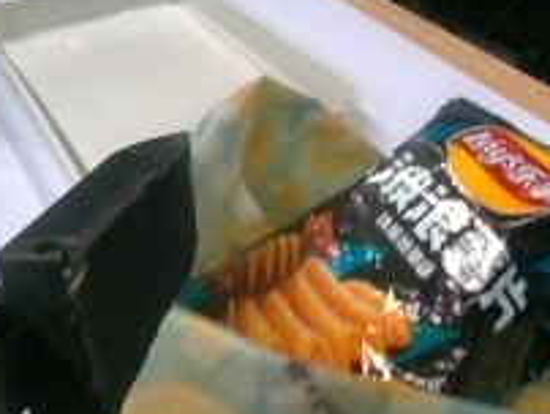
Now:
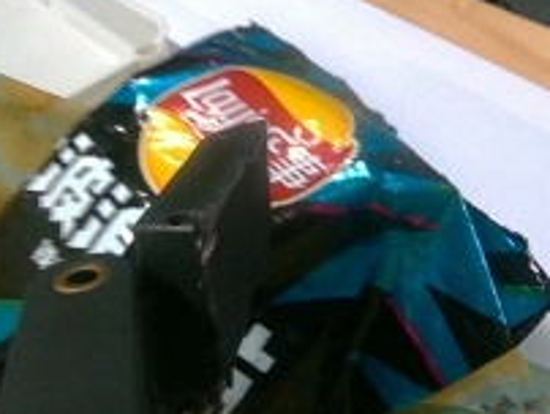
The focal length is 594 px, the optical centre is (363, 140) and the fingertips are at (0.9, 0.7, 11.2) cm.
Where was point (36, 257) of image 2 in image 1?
[379, 221]
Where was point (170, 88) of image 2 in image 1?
[455, 133]
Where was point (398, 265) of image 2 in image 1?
out of view
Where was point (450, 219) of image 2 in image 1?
out of view
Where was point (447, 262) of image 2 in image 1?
out of view
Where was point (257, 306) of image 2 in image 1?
[523, 265]
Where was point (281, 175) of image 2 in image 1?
[542, 193]
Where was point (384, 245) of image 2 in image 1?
out of view
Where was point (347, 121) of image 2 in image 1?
out of view
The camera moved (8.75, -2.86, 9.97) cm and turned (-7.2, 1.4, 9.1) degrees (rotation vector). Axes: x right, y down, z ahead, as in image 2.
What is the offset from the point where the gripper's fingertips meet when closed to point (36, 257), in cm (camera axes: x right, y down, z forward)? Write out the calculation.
Match in image 1: (379, 221)
Lens distortion: small
With the camera's turn undone = (379, 221) rotated by (7.2, -1.4, -9.1) degrees = (371, 144)
Shift in x = 371 - 36 = 335 px
Pixels from centre = 371 - 363 = 8 px
Depth = (focal length · move right - pixels from centre · move ahead) / shift = (594 · 8.75 - 8 · 9.97) / 335 = (5197.5 - 79.76) / 335 = 5117.74 / 335 = 15.3 cm
Right of the camera = (x - centre x) · depth / focal length = (36 - 363) · 15.3 / 594 = -8.4 cm
Down from the camera = (y - centre y) · depth / focal length = (257 - 140) · 15.3 / 594 = 3.0 cm
From the fingertips = (right, down, depth) - fingertips = (-8.4, 3.0, 15.3) - (0.9, 0.7, 11.2) = (-9.3, 2.3, 4.1) cm
Is that point where the fingertips would close? no
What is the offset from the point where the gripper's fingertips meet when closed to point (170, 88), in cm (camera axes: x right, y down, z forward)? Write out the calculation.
Match in image 1: (455, 133)
Lens distortion: small
With the camera's turn undone = (455, 133) rotated by (7.2, -1.4, -9.1) degrees = (433, 45)
Shift in x = 433 - 170 = 263 px
Pixels from centre = 433 - 363 = 70 px
Depth = (focal length · move right - pixels from centre · move ahead) / shift = (594 · 8.75 - 70 · 9.97) / 263 = (5197.5 - 697.9) / 263 = 4499.6 / 263 = 17.1 cm
Right of the camera = (x - centre x) · depth / focal length = (170 - 363) · 17.1 / 594 = -5.6 cm
Down from the camera = (y - centre y) · depth / focal length = (88 - 140) · 17.1 / 594 = -1.5 cm
From the fingertips = (right, down, depth) - fingertips = (-5.6, -1.5, 17.1) - (0.9, 0.7, 11.2) = (-6.5, -2.2, 5.9) cm
Is that point where the fingertips would close? no
